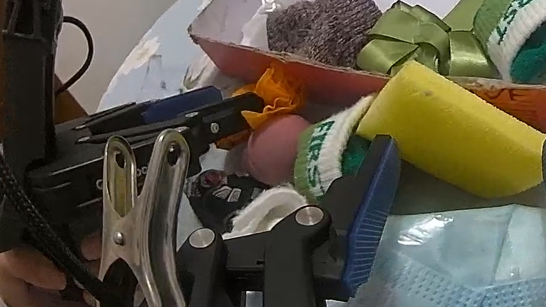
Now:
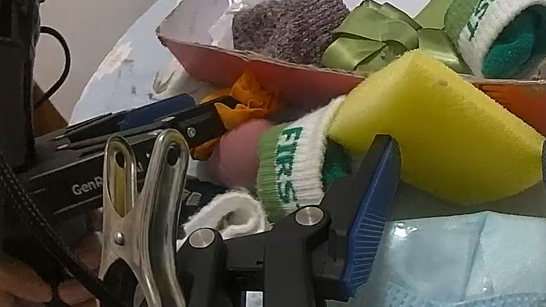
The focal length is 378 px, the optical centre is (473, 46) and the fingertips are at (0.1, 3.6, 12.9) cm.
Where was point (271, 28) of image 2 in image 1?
[305, 29]
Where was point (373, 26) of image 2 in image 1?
[405, 28]
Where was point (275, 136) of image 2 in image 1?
[314, 133]
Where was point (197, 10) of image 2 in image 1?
[227, 8]
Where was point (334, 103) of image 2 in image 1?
[359, 104]
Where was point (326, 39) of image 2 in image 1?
[360, 40]
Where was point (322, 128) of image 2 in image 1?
[345, 129]
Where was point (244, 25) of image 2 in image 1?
[278, 25]
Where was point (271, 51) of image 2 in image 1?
[307, 51]
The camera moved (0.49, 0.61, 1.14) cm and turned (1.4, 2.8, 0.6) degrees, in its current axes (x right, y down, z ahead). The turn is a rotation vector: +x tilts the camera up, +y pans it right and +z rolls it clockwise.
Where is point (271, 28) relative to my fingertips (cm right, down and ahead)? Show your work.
Match in image 1: (305, 29)
Lens distortion: significant, but it mostly cancels in the depth
With the camera's turn undone = (305, 29) rotated by (-1.4, -2.8, -0.6) degrees = (282, 40)
Shift in y = 40 - 28 = 12 px
Pixels from centre = 40 - 46 = -6 px
Depth = (focal length · move down - pixels from centre · move ahead) / shift = (378 · 0.61 - (-6) · 1.14) / 12 = (230.58 - (-6.84)) / 12 = 237.42 / 12 = 19.8 cm
Right of the camera ≈ -11.8 cm
Down from the camera ≈ -1.1 cm
From the fingertips = (right, down, depth) - fingertips = (-11.8, -1.1, 19.8) - (0.1, 3.6, 12.9) = (-11.9, -4.7, 6.9) cm
If I closed now, would that point be between the fingertips? no
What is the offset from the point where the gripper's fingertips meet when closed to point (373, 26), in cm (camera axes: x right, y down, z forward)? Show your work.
Match in image 1: (405, 28)
Lens distortion: too large to triangulate
Depth by eye ≈ 19.4 cm
Right of the camera = (x - centre x) · depth / focal length = (373 - 473) · 19.4 / 378 = -5.1 cm
Down from the camera = (y - centre y) · depth / focal length = (26 - 46) · 19.4 / 378 = -1.0 cm
From the fingertips = (right, down, depth) - fingertips = (-5.1, -1.0, 19.4) - (0.1, 3.6, 12.9) = (-5.2, -4.6, 6.5) cm
If I closed now, would that point be between the fingertips? no
